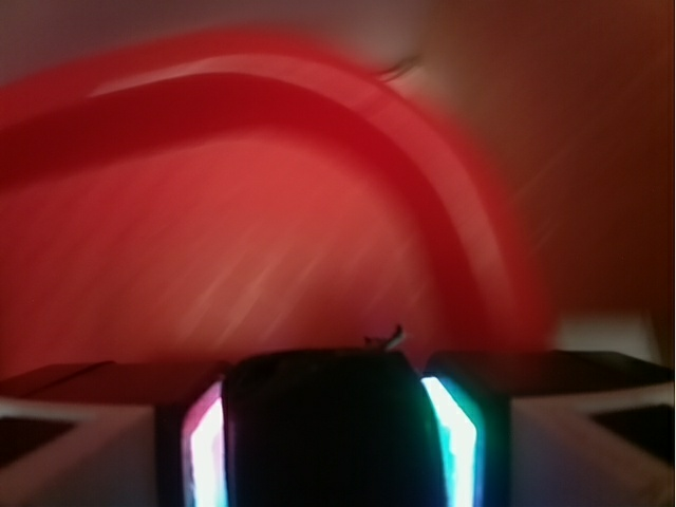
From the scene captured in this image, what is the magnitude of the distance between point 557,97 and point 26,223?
0.19m

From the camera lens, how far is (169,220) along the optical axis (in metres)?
0.11

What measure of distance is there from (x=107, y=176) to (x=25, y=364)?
6.2 centimetres

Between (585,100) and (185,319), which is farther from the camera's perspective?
(585,100)

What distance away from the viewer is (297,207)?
0.360 feet

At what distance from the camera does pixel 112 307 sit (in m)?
0.10

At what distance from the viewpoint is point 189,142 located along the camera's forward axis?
110mm

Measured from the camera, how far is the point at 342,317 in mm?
106

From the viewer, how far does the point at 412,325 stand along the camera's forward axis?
107 millimetres

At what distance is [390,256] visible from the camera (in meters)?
0.11

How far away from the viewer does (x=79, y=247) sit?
0.10 meters

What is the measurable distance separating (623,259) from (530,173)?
0.05 meters

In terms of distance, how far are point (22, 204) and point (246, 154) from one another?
2.84 inches

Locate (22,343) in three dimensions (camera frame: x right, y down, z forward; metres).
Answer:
(-0.089, 0.025, 0.096)

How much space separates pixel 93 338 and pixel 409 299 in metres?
0.10

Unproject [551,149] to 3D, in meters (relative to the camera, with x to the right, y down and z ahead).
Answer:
(0.086, -0.041, 0.124)

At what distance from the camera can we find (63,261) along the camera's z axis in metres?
0.10

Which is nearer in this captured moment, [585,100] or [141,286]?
[141,286]

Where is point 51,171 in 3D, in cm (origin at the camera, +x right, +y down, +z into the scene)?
(-8.5, -2.7, 10.4)

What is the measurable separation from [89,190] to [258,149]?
0.178ft
